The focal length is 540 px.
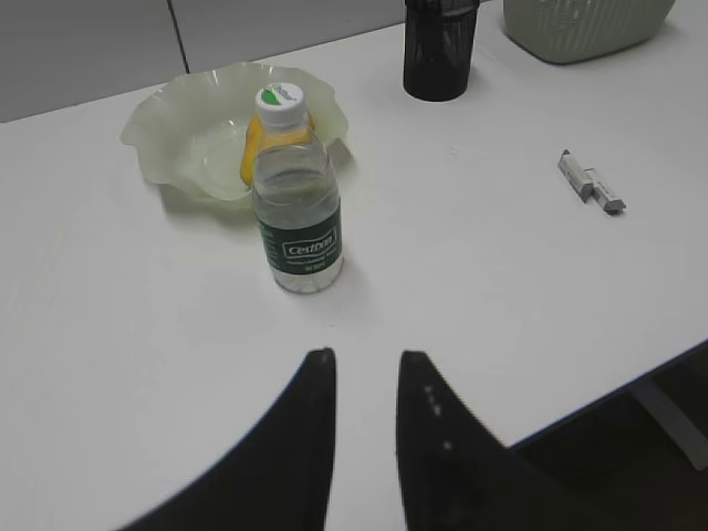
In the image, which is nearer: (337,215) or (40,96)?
(337,215)

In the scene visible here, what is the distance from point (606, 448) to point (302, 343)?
2.894ft

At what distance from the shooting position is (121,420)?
371 millimetres

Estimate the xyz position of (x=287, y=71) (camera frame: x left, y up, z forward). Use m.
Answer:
(0.072, 0.188, 0.587)

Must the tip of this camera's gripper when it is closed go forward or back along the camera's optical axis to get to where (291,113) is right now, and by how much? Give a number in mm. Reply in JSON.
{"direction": "forward", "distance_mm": 212}

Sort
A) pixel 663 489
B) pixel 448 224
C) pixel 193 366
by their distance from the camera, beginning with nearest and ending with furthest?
1. pixel 193 366
2. pixel 448 224
3. pixel 663 489

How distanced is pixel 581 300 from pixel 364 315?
0.17m

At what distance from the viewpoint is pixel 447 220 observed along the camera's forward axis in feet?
1.64

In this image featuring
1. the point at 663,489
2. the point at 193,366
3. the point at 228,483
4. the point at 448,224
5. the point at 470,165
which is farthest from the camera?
the point at 663,489

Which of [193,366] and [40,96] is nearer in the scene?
[193,366]

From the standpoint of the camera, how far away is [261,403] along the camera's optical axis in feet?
1.24

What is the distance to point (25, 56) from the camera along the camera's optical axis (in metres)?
0.59

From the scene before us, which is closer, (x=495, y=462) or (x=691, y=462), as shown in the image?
(x=495, y=462)

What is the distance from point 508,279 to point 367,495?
0.681 ft

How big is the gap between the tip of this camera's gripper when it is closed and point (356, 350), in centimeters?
28.8

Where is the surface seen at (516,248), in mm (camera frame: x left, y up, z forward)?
(-141, -2, 474)

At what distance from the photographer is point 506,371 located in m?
0.39

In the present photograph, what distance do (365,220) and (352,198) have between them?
0.03 meters

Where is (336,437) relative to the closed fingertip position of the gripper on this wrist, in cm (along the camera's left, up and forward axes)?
(1.4, -9.4, 23.8)

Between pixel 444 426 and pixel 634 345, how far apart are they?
0.38 metres

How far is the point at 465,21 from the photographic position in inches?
22.73

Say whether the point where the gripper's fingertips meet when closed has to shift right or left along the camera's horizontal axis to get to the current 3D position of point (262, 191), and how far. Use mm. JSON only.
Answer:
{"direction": "left", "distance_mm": 65}

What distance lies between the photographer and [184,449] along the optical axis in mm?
356

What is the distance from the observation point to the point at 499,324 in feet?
1.38

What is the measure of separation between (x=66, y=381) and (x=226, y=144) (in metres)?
0.30

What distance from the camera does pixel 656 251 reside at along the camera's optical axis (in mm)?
468

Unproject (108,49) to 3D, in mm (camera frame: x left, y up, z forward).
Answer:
(281, 225, 628)
